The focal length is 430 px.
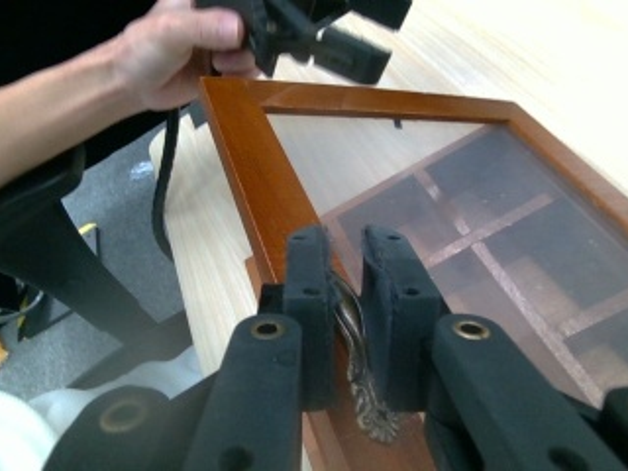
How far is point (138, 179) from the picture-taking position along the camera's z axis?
172.3 centimetres

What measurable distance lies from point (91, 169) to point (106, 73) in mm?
1814

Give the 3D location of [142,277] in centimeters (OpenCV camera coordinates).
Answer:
(-58.2, 14.3, 143.2)

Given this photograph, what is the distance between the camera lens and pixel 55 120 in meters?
0.321

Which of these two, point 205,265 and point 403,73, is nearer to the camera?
point 205,265

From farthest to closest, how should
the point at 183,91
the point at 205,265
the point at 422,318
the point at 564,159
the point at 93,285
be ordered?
the point at 93,285 → the point at 205,265 → the point at 183,91 → the point at 564,159 → the point at 422,318

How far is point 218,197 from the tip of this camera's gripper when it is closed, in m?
0.317

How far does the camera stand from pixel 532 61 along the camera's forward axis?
1.175 feet

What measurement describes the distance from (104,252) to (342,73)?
1.545 meters

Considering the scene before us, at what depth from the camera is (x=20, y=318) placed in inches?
60.96

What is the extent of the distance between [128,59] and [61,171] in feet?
0.457

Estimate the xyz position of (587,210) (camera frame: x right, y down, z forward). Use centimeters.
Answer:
(15.2, -1.4, 23.9)

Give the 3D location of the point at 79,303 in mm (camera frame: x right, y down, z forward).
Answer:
(-287, 83, 514)

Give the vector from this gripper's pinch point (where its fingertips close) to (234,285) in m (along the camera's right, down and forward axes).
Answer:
(-0.072, 0.035, 0.238)

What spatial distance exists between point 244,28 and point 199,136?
0.808 feet

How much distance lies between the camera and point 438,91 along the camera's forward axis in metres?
0.380

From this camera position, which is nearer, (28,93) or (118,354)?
(28,93)

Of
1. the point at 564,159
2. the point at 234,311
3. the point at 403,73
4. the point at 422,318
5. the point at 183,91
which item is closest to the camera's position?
the point at 422,318

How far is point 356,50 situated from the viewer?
0.235m

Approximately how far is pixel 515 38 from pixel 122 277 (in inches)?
55.56

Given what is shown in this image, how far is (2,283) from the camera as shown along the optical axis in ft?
4.687

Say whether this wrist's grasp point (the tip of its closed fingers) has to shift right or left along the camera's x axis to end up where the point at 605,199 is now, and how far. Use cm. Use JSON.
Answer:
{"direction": "right", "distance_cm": 15.8}

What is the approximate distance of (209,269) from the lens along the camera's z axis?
1.209 feet

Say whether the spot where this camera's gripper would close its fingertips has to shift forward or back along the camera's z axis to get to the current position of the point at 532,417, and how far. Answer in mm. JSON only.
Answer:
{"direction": "back", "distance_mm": 59}

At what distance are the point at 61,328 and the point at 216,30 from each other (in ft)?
5.065

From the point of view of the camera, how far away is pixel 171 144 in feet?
1.367

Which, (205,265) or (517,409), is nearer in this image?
(517,409)
